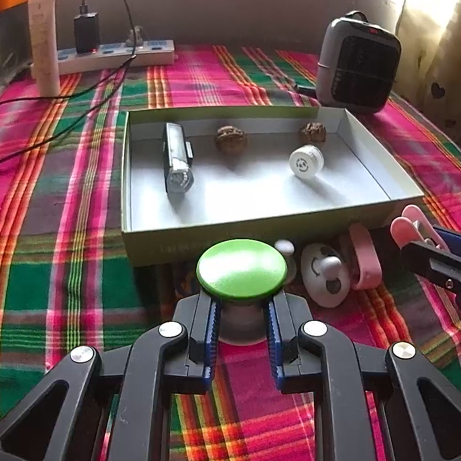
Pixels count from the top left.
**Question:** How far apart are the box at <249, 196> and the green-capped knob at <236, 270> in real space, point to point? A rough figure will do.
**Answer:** 139 mm

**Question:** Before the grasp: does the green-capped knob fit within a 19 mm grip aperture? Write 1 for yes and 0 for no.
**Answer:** 0

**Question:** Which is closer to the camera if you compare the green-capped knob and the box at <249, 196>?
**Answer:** The green-capped knob

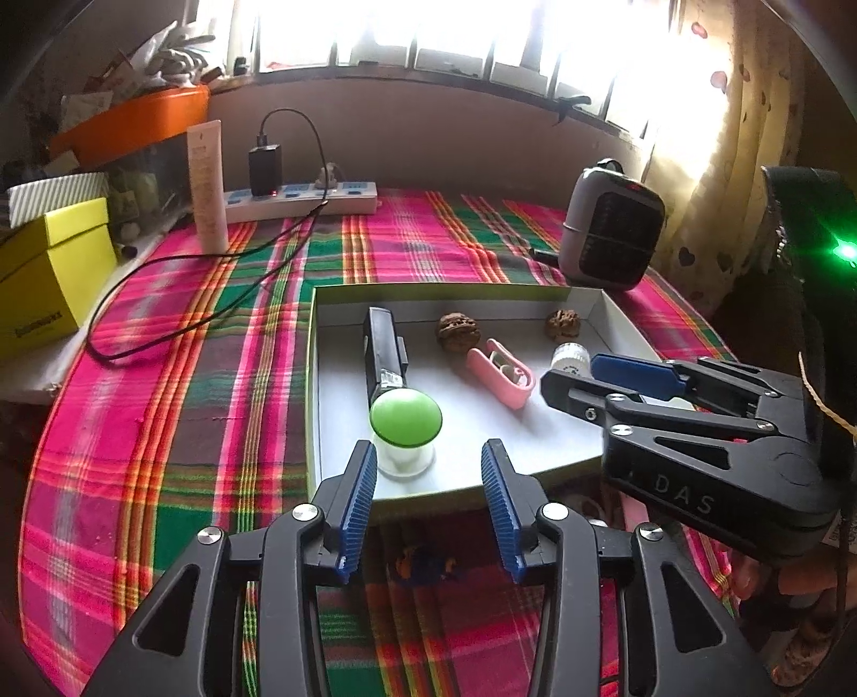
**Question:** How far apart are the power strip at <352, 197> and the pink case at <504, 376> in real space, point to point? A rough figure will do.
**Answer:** 313 mm

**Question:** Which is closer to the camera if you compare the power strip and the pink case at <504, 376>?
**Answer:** The pink case

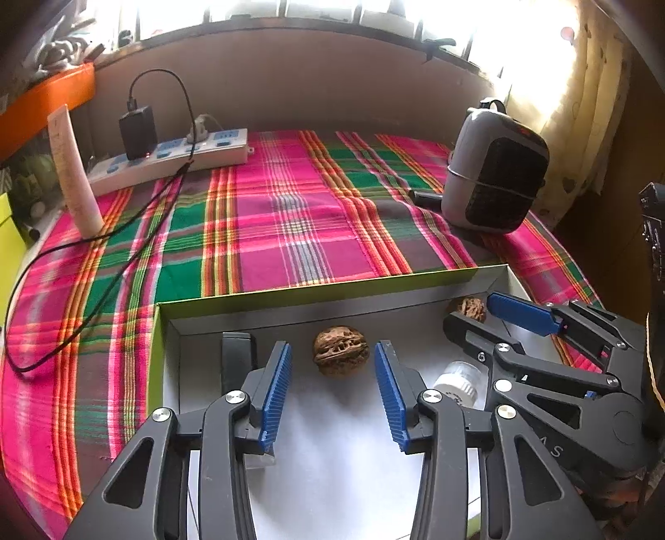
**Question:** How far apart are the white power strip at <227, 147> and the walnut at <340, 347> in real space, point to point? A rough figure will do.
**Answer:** 269 mm

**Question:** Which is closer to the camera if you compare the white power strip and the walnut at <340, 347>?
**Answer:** The walnut

